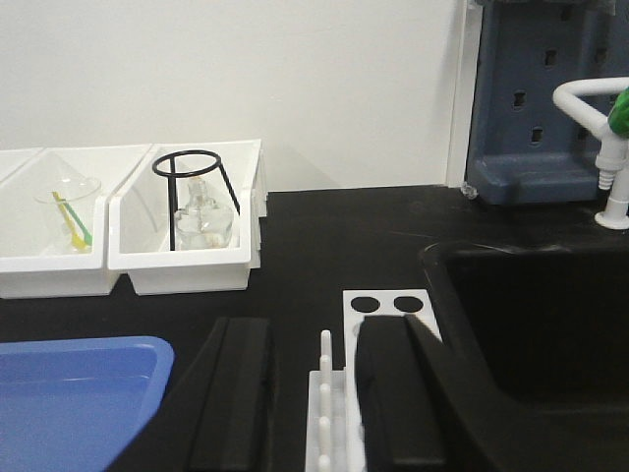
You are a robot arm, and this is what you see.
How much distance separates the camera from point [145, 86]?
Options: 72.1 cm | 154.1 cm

72.1 cm

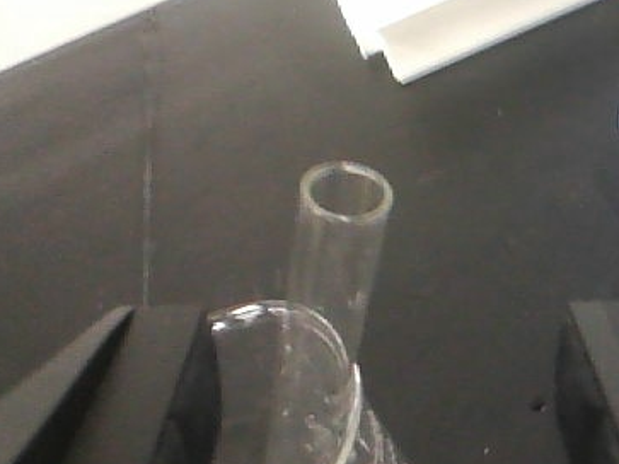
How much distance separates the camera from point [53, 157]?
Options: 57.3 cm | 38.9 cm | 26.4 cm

57.3 cm

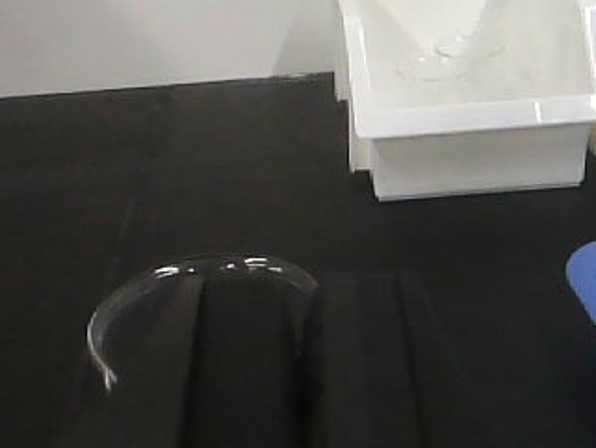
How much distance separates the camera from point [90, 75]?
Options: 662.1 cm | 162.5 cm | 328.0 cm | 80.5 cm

80.5 cm

